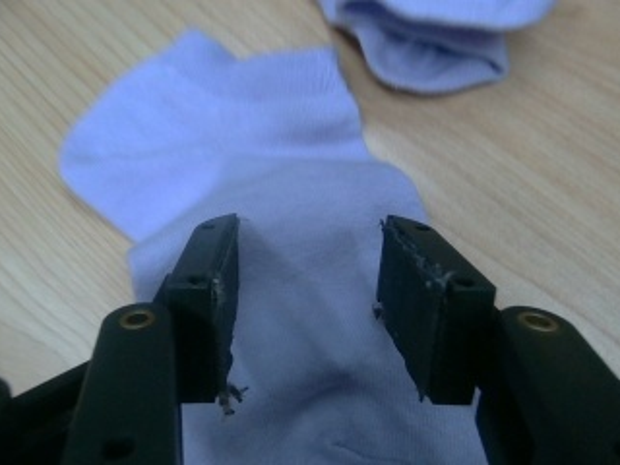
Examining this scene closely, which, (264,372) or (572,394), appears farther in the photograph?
(264,372)

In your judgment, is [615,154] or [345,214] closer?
[345,214]

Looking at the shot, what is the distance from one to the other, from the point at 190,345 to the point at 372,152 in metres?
0.096

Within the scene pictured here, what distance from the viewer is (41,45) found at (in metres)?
0.156

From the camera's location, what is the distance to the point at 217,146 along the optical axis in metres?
0.132

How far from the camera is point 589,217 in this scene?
0.458 feet

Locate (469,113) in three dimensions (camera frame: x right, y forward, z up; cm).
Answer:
(5.5, 15.1, 4.1)

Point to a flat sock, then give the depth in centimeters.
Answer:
(285, 194), 11.7 centimeters

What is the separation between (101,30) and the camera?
0.159 meters

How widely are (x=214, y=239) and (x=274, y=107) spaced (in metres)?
0.064

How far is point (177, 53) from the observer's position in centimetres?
15.1

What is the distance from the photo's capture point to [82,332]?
0.394 feet

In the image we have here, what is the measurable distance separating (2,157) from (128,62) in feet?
0.188

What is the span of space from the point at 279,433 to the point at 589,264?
0.105 m

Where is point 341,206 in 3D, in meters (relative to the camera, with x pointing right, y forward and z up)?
(0.008, 0.117, 0.007)

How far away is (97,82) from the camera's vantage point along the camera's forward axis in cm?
15.1

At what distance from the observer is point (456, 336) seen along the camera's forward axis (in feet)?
0.241

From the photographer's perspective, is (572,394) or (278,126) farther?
(278,126)
